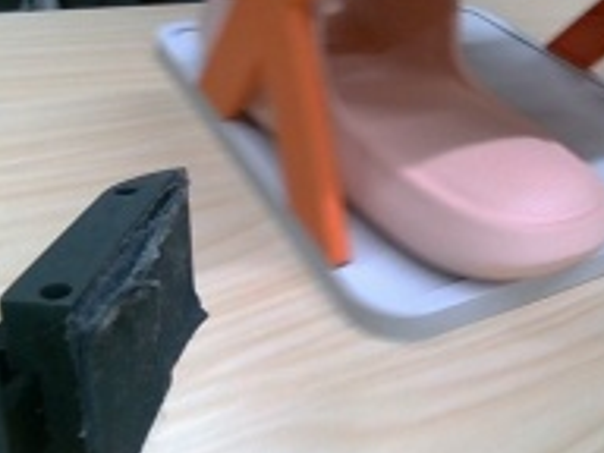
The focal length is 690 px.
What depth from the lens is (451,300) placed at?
9.02 inches

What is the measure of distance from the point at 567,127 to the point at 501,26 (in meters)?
0.144

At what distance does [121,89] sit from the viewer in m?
0.355

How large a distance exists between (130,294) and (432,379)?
157 mm

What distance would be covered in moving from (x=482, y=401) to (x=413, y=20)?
0.179 metres

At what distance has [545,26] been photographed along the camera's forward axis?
0.502m

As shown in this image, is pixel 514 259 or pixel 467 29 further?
pixel 467 29

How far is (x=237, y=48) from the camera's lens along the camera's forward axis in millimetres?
278

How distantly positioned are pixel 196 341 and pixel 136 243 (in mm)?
145

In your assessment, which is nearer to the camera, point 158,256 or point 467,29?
point 158,256

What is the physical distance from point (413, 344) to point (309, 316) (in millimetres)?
36

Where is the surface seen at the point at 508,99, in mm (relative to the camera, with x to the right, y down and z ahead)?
(113, -70, 364)

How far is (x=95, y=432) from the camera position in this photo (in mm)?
73

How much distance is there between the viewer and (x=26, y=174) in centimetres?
28.9

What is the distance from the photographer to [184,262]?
0.096 m

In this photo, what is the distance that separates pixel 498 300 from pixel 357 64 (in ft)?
0.435

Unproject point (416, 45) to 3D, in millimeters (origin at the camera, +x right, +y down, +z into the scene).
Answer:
(54, -85, 313)

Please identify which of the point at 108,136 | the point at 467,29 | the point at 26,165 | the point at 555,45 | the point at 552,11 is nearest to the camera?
the point at 26,165

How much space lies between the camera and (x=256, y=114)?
11.92 inches

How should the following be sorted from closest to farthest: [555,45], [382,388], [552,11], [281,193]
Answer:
[382,388] < [281,193] < [555,45] < [552,11]

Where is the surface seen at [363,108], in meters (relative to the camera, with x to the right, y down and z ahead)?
(0.025, -0.047, 0.270)

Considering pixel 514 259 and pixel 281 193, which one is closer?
pixel 514 259

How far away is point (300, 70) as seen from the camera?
233 millimetres
